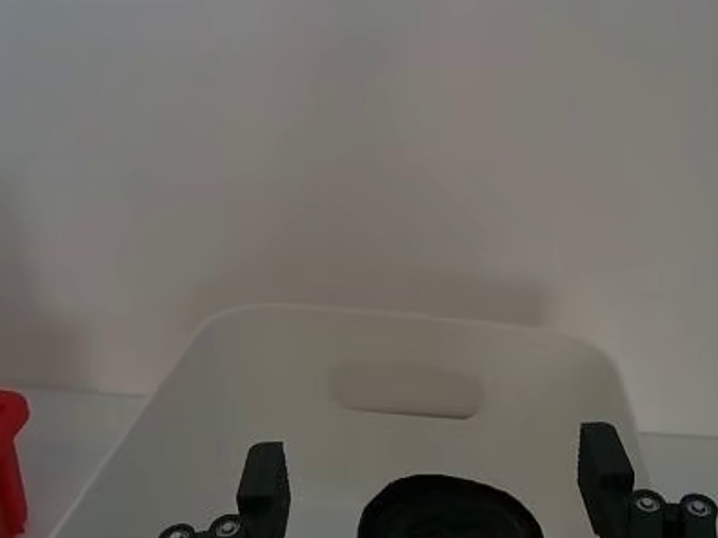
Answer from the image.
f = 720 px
Could you estimate how far the surface at (326, 409) is from the camera? (in centimetres) Leave out the unit. -> 38.2
Find the real distance, not the image one, between the surface at (337, 148) and the surface at (159, 300). (in centimetres) Leave out the unit. -> 15.3
Need depth of the surface at (159, 300) from the camera. (in centimetres) Leave out the unit. -> 45.0
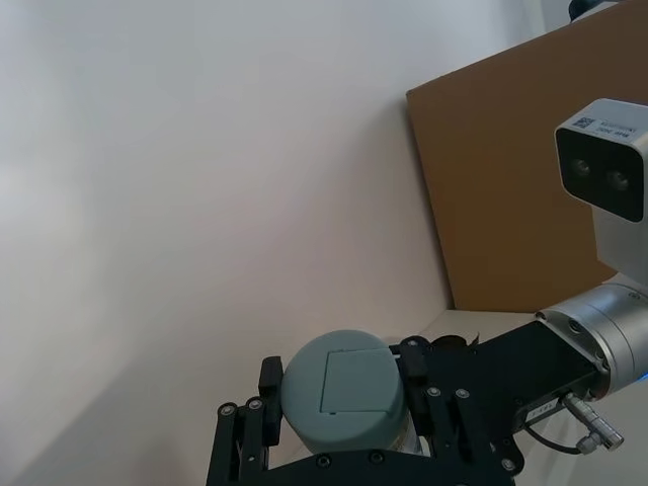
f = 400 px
Could you estimate how far the surface at (399, 391) is from the camera? (in centimetres) Leave out the unit. -> 15.6
Find the real distance, not the image one, between the surface at (55, 431) and the surface at (522, 250). (in centimetres) Leave out the unit. -> 78.3
Need depth of the surface at (315, 135) from the camera. (in centimetres) Leave out the unit. -> 67.7
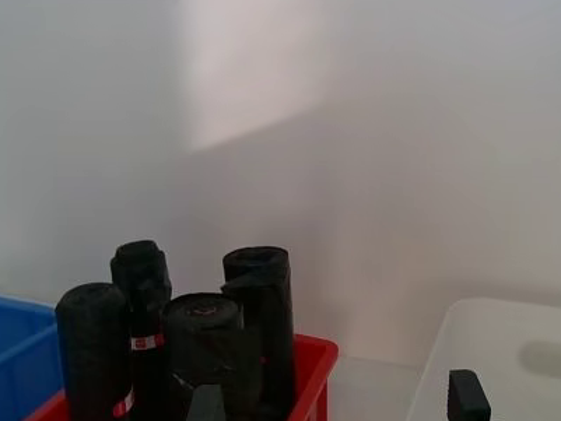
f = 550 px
Could you estimate how far the surface at (500, 9) is from the camera? (in centimetres) Leave out the unit. -> 41.7
Find the real distance, not the image one, between the surface at (467, 224) and the surface at (379, 132). (in centimetres) Leave out the unit. -> 11.3
Need depth of the surface at (414, 242) from the camera. (in centimetres) Leave out the unit. -> 50.3
